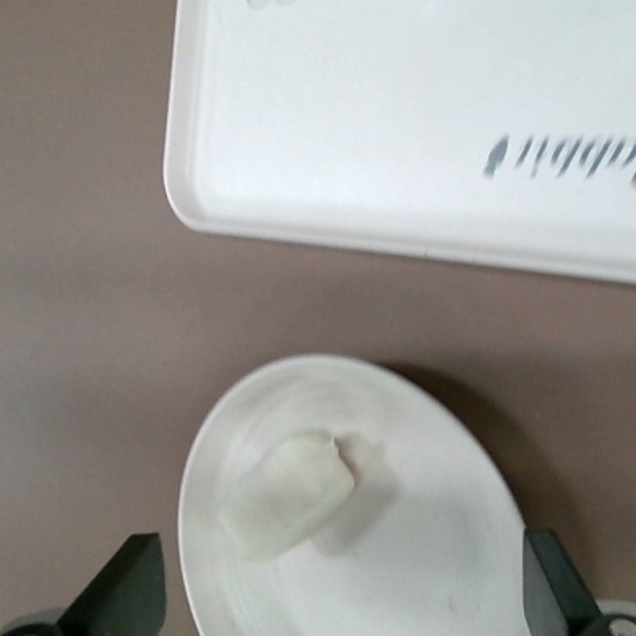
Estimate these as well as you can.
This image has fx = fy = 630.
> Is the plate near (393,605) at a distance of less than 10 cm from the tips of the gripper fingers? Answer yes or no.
no
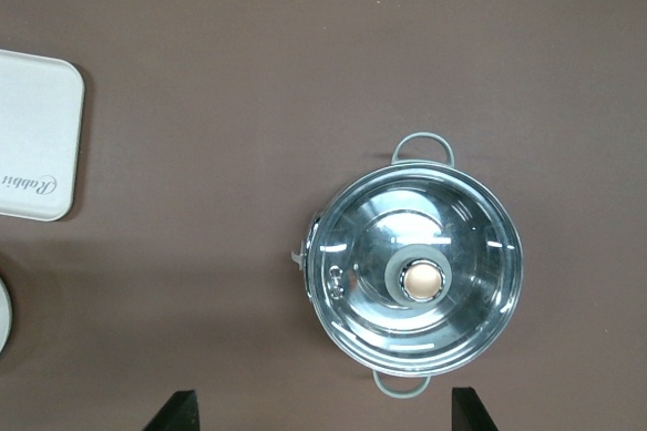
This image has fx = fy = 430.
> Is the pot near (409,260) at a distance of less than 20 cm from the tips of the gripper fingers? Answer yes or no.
no
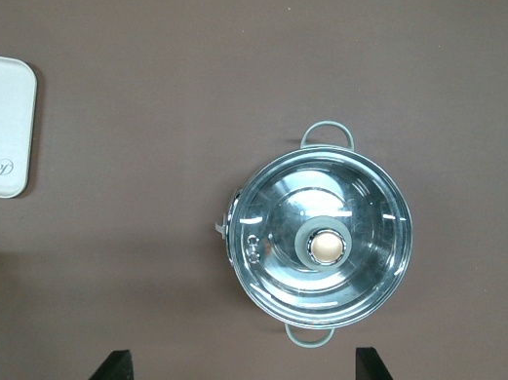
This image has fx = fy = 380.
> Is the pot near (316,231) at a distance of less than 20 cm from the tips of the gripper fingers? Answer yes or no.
no
